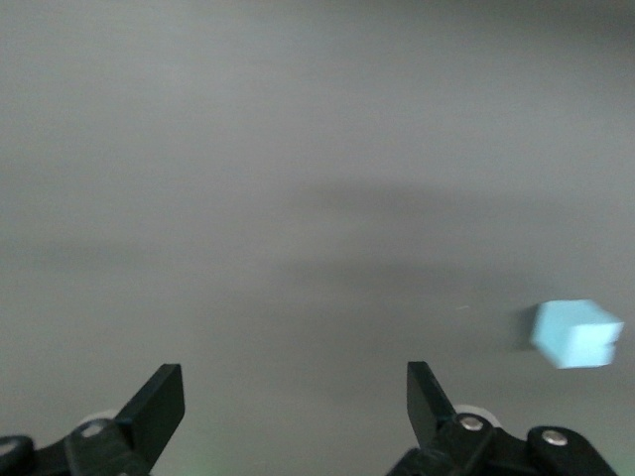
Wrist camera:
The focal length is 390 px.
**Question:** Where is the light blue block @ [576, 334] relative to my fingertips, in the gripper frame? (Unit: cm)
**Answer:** right by 32.2 cm, then down by 7.6 cm, then forward by 29.4 cm

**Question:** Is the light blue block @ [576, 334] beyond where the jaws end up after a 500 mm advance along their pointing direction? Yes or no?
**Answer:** no

